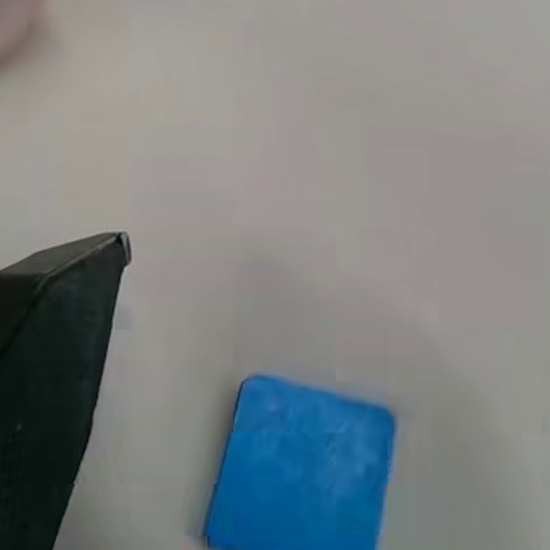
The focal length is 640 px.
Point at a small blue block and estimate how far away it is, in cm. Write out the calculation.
Pixel: (299, 475)
Endpoints: (222, 458), (386, 496)
Size in the image = √((386 − 222)² + (496 − 458)²) = 168 px
Real size ≈ 2.9 cm
Depth = focal length × real size ÷ size in the image = 640 × 2.9 ÷ 168 = 11.0 cm
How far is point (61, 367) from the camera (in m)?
0.076
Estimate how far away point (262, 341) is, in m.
0.126
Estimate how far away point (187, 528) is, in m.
0.107
